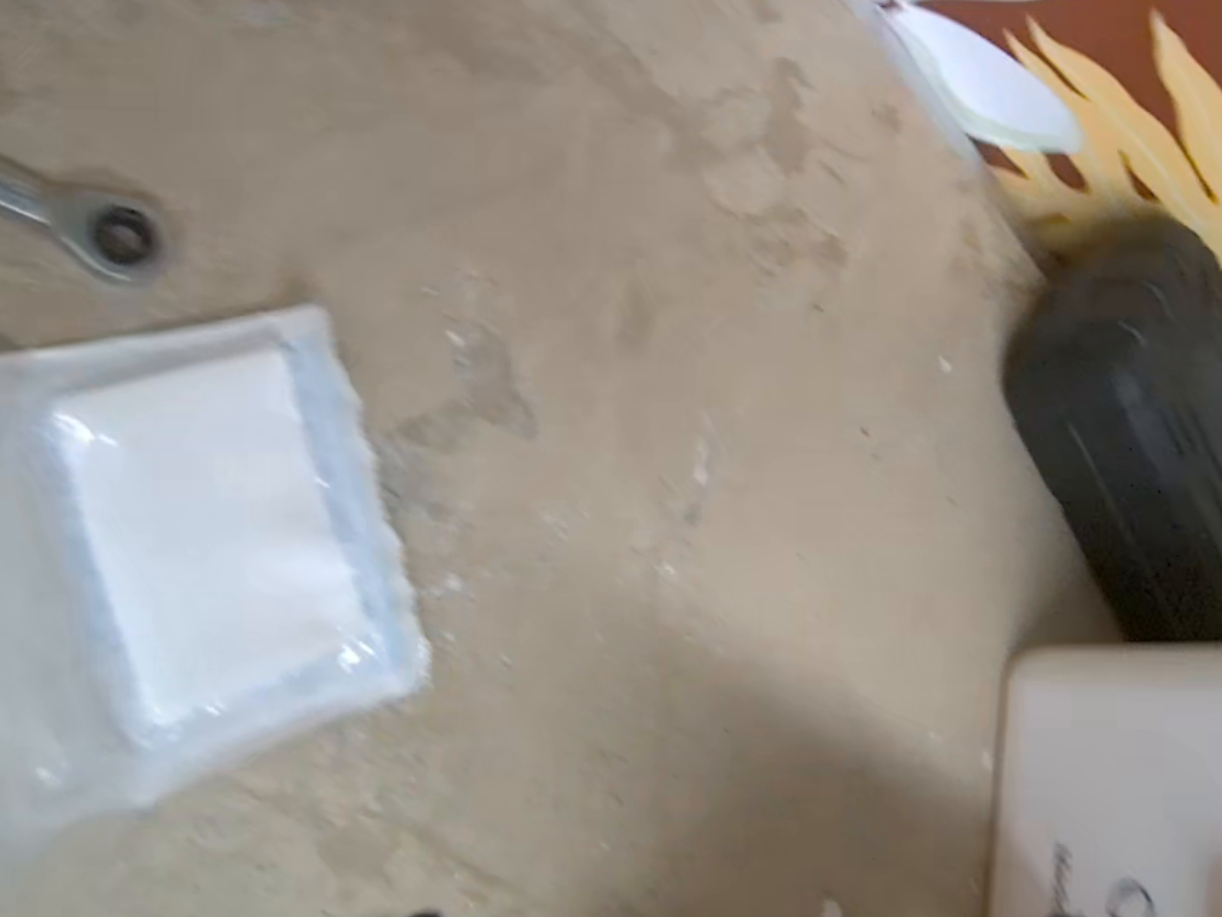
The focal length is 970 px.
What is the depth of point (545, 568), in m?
0.296
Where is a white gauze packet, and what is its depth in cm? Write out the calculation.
Pixel: (142, 540)
Edges: (84, 344), (207, 773)
Size in the image = √((207 - 84)² + (773 - 344)²) = 446 px
Real size ≈ 9.8 cm
Distance = focal length × real size / size in the image = 970 × 9.8 / 446 = 21.3 cm
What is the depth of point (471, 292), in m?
0.293
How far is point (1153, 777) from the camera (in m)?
0.371
